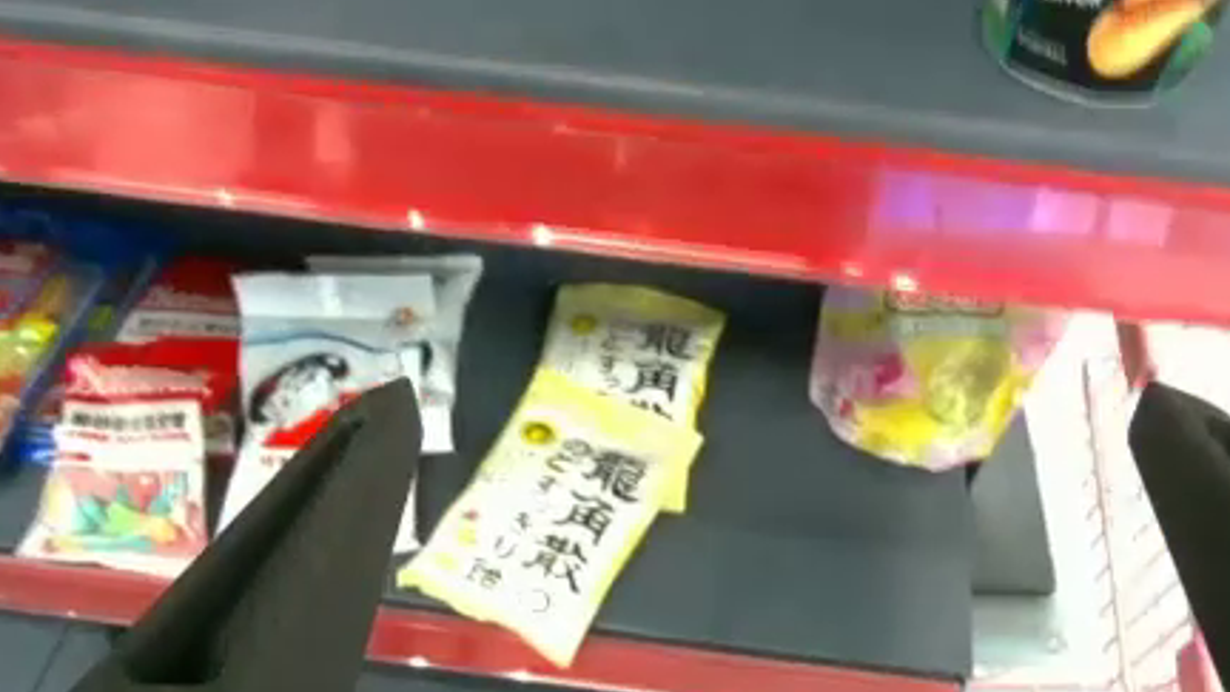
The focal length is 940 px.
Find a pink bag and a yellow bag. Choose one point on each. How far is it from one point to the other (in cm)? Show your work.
Pink bag: at (935, 374), depth: about 61.5 cm
Yellow bag: at (590, 474), depth: about 65.4 cm
Gap in the image plane: about 24.0 cm
Depth gap = 65.4 - 61.5 = 3.9 cm
Distance = sqrt(gap in the image plane^2 + depth gap^2) = sqrt(24.0^2 + 3.9^2) = 24.3 cm
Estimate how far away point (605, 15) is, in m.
0.274
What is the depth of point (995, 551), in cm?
120.1
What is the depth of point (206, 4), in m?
0.268
